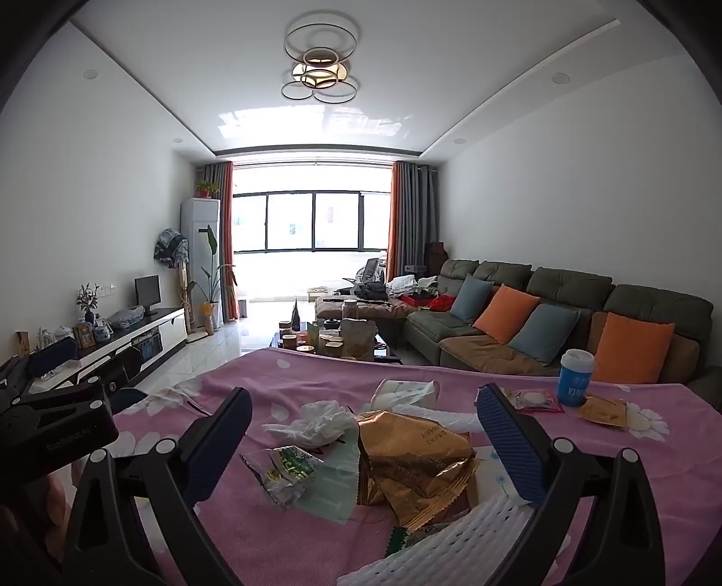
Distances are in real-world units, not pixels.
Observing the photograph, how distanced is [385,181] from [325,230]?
1.23m

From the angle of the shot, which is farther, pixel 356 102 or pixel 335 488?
pixel 356 102

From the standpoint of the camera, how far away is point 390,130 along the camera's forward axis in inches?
103.20

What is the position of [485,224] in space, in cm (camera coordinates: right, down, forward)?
(125.2, -90.0, 257.5)

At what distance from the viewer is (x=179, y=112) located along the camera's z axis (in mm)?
1633

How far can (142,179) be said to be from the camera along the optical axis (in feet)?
6.13

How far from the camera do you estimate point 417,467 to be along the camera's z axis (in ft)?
0.56

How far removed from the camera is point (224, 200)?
3.19m

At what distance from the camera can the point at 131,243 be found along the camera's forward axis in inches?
73.97

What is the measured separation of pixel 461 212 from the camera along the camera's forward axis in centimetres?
305.4

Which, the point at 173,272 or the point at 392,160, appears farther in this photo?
the point at 392,160

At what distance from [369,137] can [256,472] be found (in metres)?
3.48

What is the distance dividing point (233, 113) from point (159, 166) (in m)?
1.06

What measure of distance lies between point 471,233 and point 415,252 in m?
1.01

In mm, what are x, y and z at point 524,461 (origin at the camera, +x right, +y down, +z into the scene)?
(49, 46, 66)

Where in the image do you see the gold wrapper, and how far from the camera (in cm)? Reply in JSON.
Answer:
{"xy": [413, 469], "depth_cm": 17.1}

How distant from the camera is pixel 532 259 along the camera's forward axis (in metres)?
1.92

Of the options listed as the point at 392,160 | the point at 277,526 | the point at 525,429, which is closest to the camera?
the point at 525,429
